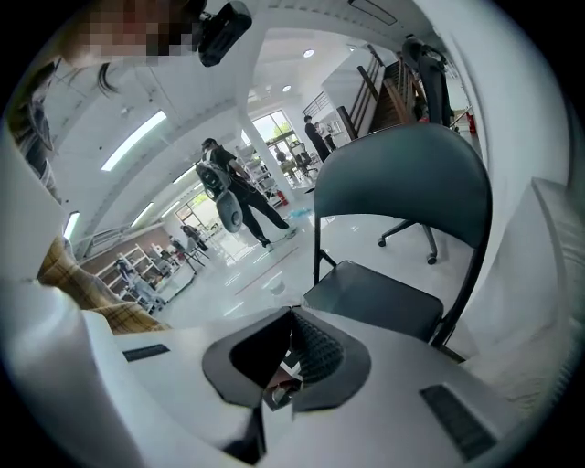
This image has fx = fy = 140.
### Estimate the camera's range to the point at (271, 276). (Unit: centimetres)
149.9 centimetres.

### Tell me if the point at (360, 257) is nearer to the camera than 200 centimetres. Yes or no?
Yes.

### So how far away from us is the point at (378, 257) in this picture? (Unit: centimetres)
91.3 centimetres.

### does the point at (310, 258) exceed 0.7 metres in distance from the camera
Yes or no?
Yes.

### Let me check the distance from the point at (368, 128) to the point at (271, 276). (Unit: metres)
4.091 metres.

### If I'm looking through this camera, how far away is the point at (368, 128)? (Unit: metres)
2.681 metres.

